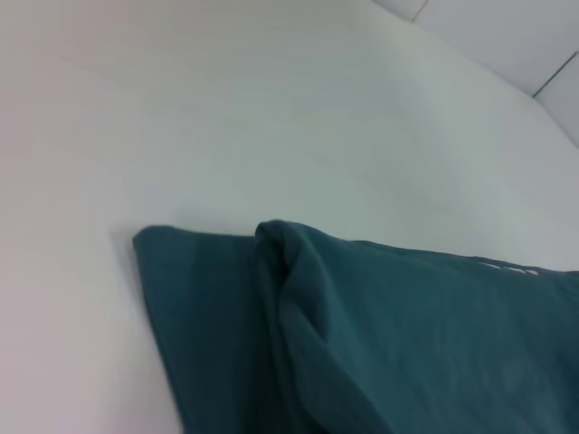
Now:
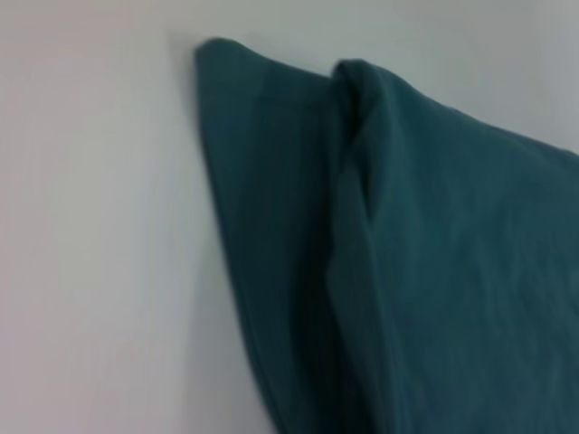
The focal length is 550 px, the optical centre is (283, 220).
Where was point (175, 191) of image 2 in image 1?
[129, 367]
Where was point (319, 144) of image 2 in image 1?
[254, 296]
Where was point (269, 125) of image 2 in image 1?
[206, 288]
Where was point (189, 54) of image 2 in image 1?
[129, 242]
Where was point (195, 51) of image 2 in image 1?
[134, 239]
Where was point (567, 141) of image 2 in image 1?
[476, 246]
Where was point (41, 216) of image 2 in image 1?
[11, 417]
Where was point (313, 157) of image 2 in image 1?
[250, 309]
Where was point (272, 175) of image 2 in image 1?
[216, 333]
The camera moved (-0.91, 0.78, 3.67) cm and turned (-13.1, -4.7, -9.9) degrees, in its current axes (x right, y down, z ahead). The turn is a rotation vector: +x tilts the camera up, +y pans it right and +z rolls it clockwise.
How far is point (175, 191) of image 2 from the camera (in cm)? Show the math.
Match in image 1: (129, 367)
Lens distortion: small
Corrected for the turn = (129, 367) rotated by (13.1, 4.7, 9.9) degrees = (169, 214)
Parallax in y = 214 - 191 = 23 px
Pixels from centre = 214 - 220 = -6 px
Depth = (focal length * move down - pixels from centre * move ahead) / parallax = (550 * 0.78 - (-6) * 3.67) / 23 = (429 - (-22.02)) / 23 = 451.02 / 23 = 19.6 cm
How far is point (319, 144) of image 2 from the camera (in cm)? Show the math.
Match in image 1: (254, 296)
Lens distortion: small
Corrected for the turn = (254, 296) rotated by (13.1, 4.7, 9.9) degrees = (297, 168)
Parallax in y = 168 - 144 = 24 px
Pixels from centre = 168 - 220 = -52 px
Depth = (focal length * move down - pixels from centre * move ahead) / parallax = (550 * 0.78 - (-52) * 3.67) / 24 = (429 - (-190.84)) / 24 = 619.84 / 24 = 25.8 cm
